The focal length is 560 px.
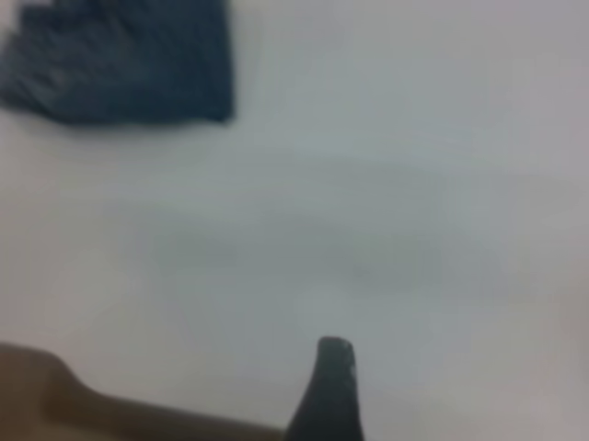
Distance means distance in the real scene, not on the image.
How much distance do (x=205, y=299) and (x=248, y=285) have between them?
3.7cm

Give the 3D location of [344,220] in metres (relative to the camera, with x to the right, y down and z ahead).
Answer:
(0.048, -0.004, 0.488)

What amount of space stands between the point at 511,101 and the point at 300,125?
19.9cm

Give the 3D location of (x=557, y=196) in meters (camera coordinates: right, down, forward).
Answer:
(0.229, -0.025, 0.484)

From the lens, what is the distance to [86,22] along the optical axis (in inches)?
22.02

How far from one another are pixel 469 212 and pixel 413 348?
0.432 ft

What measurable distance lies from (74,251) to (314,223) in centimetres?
20.9

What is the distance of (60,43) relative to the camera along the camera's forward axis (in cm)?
55.4

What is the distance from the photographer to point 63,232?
49.6cm

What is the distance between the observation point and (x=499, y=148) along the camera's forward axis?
0.510 meters

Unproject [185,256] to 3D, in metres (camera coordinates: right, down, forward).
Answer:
(-0.089, 0.027, 0.481)

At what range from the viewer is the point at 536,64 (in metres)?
0.547

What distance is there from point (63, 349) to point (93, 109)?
22.4cm

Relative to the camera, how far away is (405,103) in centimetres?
53.9

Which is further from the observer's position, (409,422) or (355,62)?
(355,62)

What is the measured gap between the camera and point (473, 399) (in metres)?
0.413

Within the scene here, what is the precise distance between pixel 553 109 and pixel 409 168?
0.148 m

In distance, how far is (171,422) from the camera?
415mm

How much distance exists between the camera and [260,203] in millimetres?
498
